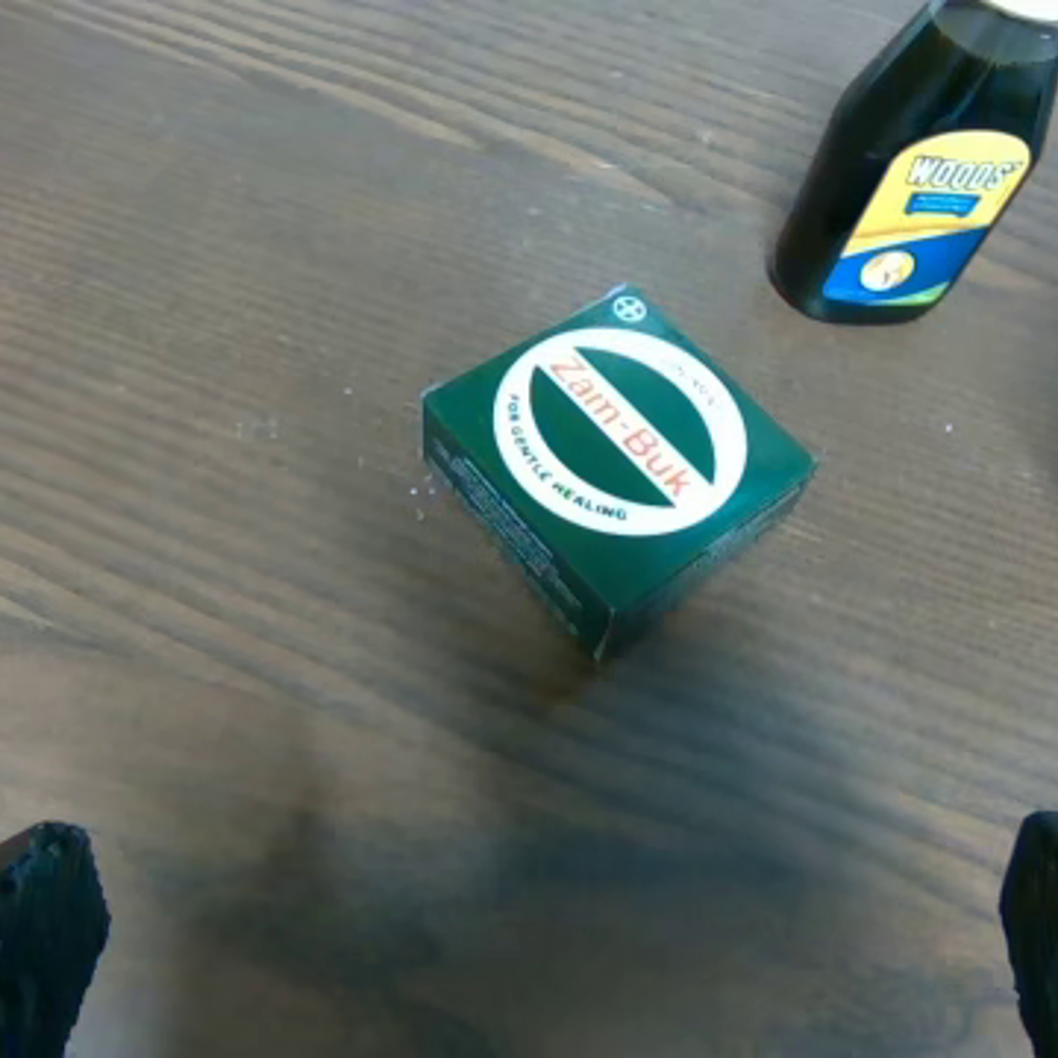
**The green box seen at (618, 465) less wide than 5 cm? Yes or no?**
no

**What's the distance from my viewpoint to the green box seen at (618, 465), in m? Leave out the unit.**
0.205

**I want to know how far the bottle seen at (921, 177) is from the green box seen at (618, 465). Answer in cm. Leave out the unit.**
10.6

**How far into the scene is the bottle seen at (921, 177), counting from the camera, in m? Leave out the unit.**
0.228

